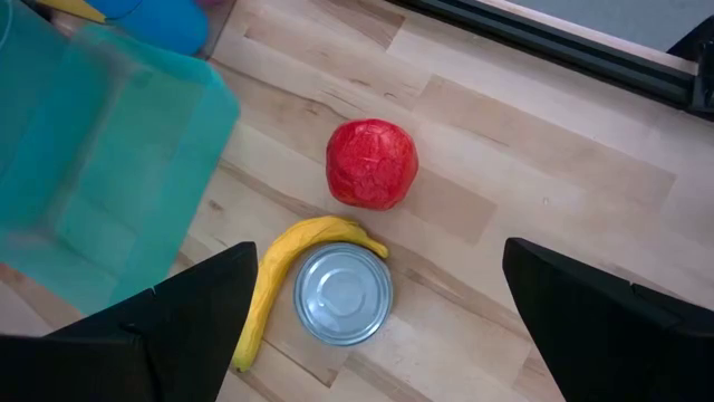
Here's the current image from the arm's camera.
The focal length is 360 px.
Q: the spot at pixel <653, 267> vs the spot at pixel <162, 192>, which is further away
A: spot at pixel <162, 192>
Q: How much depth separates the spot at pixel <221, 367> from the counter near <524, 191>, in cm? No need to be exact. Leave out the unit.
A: 23
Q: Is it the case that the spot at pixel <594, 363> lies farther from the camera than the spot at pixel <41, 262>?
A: no
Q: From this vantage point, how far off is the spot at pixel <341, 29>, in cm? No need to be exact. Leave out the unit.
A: 39
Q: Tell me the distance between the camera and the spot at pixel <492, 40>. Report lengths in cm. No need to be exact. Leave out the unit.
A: 35
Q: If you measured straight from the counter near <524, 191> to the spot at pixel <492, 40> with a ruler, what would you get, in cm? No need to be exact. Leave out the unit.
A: 15
